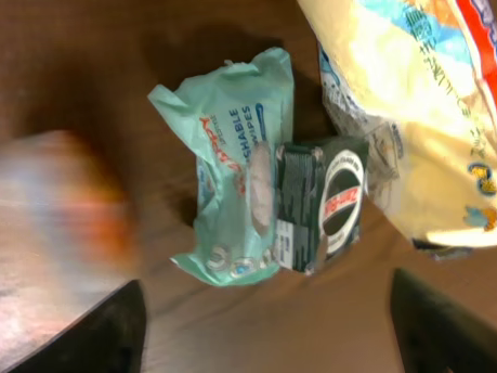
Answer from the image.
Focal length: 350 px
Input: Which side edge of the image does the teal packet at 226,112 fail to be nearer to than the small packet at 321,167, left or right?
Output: right
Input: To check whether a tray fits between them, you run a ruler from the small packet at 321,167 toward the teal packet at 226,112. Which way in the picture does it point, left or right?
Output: left
